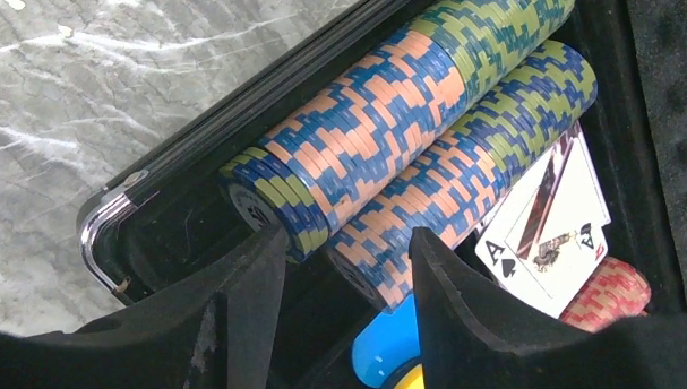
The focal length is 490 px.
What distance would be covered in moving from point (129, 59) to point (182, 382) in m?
0.117

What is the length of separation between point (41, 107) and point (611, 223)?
26.8cm

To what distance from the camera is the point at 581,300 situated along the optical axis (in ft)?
0.901

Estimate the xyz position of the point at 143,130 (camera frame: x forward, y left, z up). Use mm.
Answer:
(162, 65, 21)

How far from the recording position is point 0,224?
0.485 ft

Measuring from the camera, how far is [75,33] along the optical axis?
0.477 ft

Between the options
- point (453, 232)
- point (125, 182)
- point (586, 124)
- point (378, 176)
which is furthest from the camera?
point (586, 124)

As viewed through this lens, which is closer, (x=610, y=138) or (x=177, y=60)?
(x=177, y=60)

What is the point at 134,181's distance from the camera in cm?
13.3

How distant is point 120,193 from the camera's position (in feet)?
0.429

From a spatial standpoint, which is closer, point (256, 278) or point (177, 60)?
point (256, 278)

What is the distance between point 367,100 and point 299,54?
27 mm

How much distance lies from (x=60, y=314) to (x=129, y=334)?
0.111 meters

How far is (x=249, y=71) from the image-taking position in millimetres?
175

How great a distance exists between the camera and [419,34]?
0.165 metres

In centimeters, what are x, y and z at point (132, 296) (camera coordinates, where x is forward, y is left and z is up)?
(13.4, 5.6, -2.7)

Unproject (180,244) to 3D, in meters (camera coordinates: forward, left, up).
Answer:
(0.149, 0.048, -0.015)

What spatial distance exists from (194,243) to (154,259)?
0.019 metres

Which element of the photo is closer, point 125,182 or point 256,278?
point 256,278

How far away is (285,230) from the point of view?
0.149 meters

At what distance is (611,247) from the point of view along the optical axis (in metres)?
0.278

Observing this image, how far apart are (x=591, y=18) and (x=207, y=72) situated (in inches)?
6.37

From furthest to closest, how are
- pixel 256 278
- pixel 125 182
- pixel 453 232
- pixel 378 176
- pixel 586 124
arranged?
pixel 586 124
pixel 453 232
pixel 378 176
pixel 125 182
pixel 256 278
